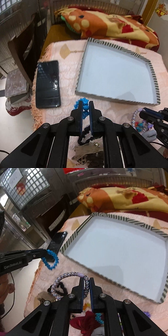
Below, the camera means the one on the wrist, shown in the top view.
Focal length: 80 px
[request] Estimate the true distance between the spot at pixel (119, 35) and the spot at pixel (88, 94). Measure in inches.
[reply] 13 in
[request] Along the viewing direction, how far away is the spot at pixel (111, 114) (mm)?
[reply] 206 mm
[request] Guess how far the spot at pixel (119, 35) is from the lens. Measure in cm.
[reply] 31 cm
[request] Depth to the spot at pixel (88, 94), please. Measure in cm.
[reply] 19 cm
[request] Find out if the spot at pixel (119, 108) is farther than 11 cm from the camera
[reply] yep
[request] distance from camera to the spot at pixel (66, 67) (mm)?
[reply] 258 mm
